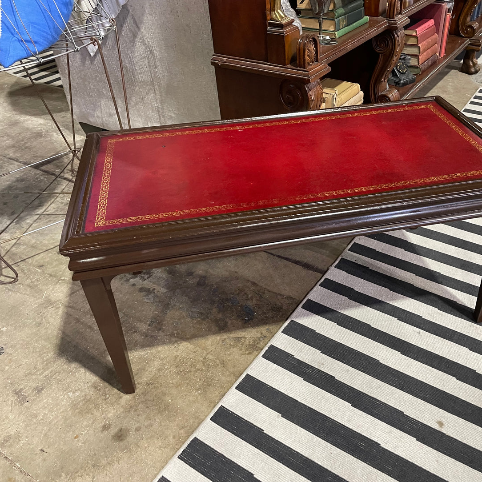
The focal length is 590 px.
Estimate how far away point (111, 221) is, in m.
1.223
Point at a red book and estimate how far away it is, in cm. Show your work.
Location: (444, 35)
Opposite edges: (441, 58), (448, 11)
Apparent size = sqrt((448 - 441)**2 + (58 - 11)**2) = 48 px
True size ~ 20.9 cm
Depth = focal length * true size / apparent size = 590 * 20.9 / 48 = 256.9 cm
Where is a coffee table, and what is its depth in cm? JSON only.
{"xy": [283, 193], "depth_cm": 128.8}
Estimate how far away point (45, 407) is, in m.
1.369
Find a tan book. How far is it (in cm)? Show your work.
Location: (341, 90)
Opposite edges: (321, 83), (356, 94)
Apparent size = sqrt((356 - 321)**2 + (94 - 83)**2) = 37 px
True size ~ 12.9 cm
Depth = focal length * true size / apparent size = 590 * 12.9 / 37 = 205.7 cm
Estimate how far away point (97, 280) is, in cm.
121.3
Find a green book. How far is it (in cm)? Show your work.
Location: (333, 22)
Opposite edges: (301, 25), (364, 14)
Apparent size = sqrt((364 - 301)**2 + (25 - 14)**2) = 64 px
True size ~ 20.5 cm
Depth = focal length * true size / apparent size = 590 * 20.5 / 64 = 189.0 cm
